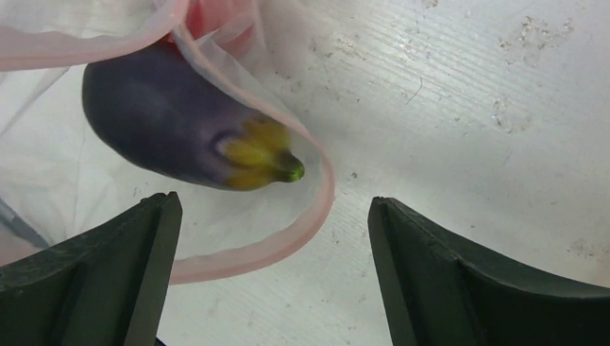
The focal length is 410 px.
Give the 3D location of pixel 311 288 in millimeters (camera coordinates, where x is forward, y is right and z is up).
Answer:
(313, 4, -86)

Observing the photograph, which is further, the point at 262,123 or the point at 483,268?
the point at 262,123

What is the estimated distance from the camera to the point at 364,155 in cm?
28.7

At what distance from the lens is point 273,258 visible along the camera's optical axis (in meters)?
0.31

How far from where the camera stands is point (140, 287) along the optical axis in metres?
0.11

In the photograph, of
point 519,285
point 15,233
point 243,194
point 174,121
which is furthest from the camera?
point 15,233

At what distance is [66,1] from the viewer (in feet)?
1.20

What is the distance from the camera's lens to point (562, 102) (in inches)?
9.58

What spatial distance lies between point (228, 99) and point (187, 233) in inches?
7.26

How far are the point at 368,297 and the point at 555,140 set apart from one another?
0.513 ft

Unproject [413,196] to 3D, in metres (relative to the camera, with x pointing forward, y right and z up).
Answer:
(0.279, 0.072, -0.015)

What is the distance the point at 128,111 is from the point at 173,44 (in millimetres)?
42

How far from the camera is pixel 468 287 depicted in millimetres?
77

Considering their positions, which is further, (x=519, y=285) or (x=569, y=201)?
(x=569, y=201)

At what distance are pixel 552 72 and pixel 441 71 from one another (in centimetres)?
6.1

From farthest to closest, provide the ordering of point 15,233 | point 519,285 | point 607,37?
point 15,233 > point 607,37 > point 519,285

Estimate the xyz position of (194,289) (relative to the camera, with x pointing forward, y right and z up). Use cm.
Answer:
(35.1, -9.5, -10.0)

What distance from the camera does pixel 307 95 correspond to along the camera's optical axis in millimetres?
297

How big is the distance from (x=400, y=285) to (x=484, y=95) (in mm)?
182

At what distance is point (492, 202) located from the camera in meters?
0.26

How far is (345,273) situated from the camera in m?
0.30

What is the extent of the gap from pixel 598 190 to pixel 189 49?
24.3cm

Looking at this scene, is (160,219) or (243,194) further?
(243,194)
